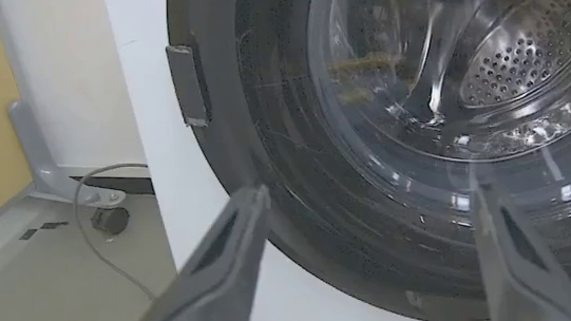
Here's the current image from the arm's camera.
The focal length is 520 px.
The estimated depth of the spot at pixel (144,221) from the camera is 111.2 centimetres.
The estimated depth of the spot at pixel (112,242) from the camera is 106.9 centimetres.
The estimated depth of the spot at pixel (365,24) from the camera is 41.1 centimetres.
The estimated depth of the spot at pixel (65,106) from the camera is 113.9 centimetres.
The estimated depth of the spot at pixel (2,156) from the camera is 107.3 centimetres.
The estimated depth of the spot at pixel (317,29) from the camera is 40.6 centimetres.
